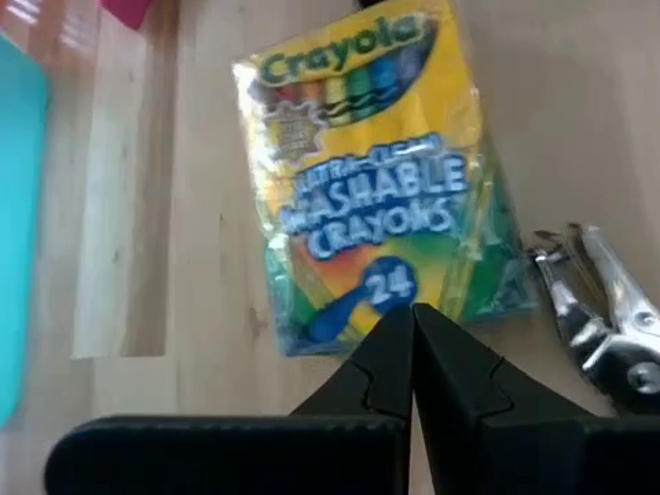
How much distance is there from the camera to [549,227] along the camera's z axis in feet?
0.44

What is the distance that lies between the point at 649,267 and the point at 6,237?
238 millimetres

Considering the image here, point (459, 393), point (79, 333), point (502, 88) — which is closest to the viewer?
point (459, 393)

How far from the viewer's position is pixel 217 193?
17.8 centimetres

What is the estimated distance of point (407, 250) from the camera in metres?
0.12

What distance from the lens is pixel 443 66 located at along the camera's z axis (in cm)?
12.4

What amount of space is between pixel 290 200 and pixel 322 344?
42 mm

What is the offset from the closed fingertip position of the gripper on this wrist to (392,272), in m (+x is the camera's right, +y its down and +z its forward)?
(-0.002, -0.013, 0.009)

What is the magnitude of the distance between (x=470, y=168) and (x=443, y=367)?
6.3 cm

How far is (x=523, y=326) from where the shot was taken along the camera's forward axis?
0.13 meters

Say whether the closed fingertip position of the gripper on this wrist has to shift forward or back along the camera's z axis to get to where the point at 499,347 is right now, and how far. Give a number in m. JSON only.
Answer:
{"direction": "forward", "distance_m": 0.024}

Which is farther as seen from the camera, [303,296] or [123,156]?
[123,156]

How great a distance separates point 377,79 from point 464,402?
98mm

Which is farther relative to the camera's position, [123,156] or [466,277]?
[123,156]

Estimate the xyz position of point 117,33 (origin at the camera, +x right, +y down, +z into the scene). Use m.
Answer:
(-0.098, -0.099, 0.214)

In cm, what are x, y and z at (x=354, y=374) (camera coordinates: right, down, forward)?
(0.4, 2.0, 6.9)

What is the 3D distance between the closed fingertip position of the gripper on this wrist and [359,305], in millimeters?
16

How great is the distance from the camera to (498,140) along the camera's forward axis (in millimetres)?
145

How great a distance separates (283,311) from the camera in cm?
12.6

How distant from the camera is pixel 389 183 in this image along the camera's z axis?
0.12 metres

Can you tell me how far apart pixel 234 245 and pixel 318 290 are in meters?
0.06

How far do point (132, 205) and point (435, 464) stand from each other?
0.16 meters

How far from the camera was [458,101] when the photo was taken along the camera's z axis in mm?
121

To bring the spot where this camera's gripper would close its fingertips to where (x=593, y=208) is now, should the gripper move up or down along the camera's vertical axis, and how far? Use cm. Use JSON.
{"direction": "up", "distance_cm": 3.2}

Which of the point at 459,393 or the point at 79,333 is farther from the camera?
the point at 79,333

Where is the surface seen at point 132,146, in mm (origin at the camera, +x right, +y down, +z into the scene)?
(-84, -43, 197)

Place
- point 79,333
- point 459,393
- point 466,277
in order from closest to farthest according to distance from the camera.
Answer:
point 459,393
point 466,277
point 79,333
